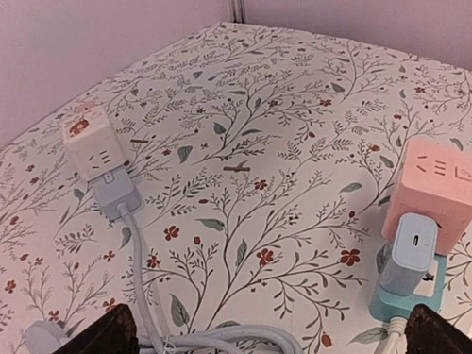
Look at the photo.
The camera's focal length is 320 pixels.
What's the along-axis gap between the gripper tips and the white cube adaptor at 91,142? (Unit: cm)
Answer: 21.5
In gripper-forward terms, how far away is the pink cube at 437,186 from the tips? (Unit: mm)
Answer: 109
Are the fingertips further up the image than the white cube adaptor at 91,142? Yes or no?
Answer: no
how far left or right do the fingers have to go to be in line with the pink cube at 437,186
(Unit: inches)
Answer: right 4.4
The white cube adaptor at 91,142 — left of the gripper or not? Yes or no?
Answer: yes
